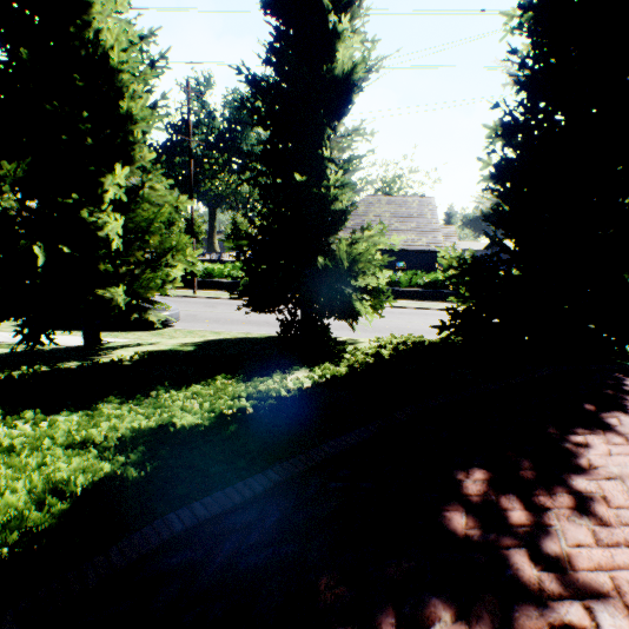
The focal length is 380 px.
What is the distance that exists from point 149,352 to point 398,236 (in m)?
24.4

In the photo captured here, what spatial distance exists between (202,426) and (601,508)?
3.43 m

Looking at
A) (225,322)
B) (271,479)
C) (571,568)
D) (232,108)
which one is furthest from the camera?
(232,108)

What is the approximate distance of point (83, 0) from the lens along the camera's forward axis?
24.9ft

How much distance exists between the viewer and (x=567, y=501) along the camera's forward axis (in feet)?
8.62

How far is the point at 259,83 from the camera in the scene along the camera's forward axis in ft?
25.4

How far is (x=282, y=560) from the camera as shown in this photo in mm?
2021

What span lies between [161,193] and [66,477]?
26.5ft

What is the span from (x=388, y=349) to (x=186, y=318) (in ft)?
37.7

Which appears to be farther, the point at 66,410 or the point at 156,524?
the point at 66,410

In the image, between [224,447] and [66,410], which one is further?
[66,410]

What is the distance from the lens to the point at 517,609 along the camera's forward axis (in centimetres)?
177

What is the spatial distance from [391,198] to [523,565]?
32.9 m

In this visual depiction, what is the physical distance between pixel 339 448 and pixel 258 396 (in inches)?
79.2

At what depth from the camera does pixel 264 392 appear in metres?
5.36

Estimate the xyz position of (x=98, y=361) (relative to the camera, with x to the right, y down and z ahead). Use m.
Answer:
(-4.31, 0.93, 7.38)

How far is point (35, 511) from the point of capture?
93.2 inches

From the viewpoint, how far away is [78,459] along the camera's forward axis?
295cm

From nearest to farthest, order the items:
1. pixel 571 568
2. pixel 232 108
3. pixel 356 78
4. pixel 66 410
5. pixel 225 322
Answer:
pixel 571 568 < pixel 66 410 < pixel 356 78 < pixel 225 322 < pixel 232 108

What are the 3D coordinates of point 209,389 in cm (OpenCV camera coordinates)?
(-153, 108, 536)

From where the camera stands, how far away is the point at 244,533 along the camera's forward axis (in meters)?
2.21

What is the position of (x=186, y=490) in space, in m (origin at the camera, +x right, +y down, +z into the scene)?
(-0.94, 1.29, 2.67)
